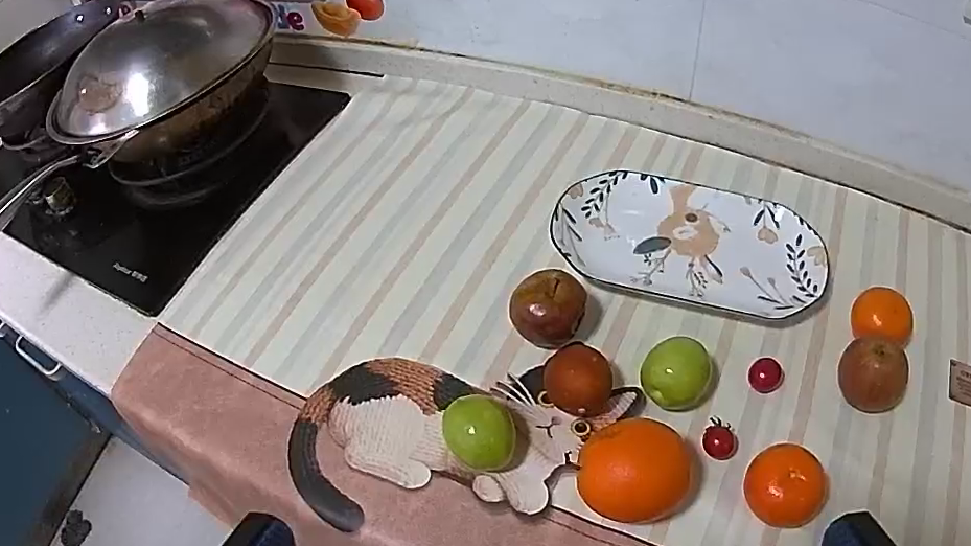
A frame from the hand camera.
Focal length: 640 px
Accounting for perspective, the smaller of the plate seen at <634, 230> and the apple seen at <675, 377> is the apple.
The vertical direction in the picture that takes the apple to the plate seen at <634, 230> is up.
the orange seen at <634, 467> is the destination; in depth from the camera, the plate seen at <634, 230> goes closer
